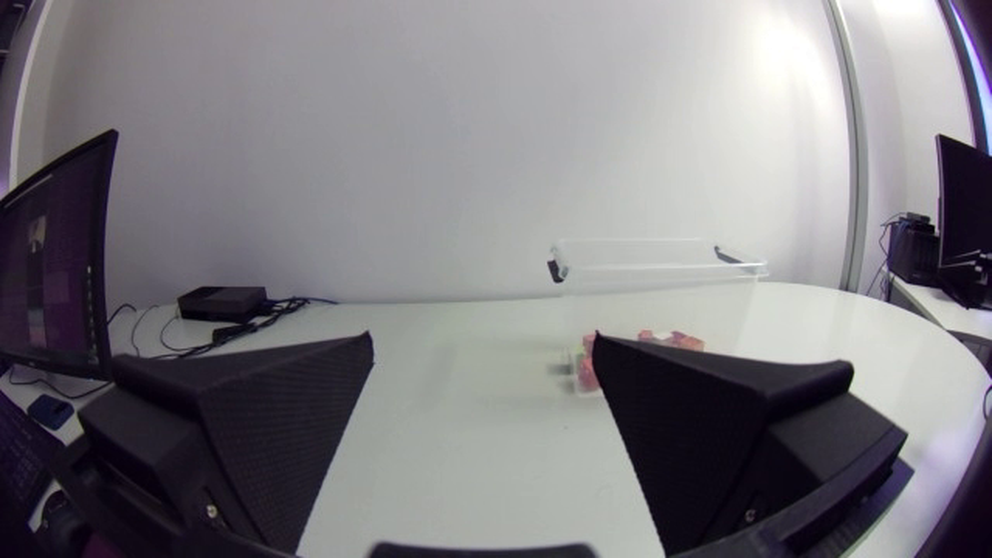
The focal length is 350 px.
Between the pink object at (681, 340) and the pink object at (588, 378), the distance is 13 centimetres.
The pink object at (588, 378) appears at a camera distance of 41 centimetres.
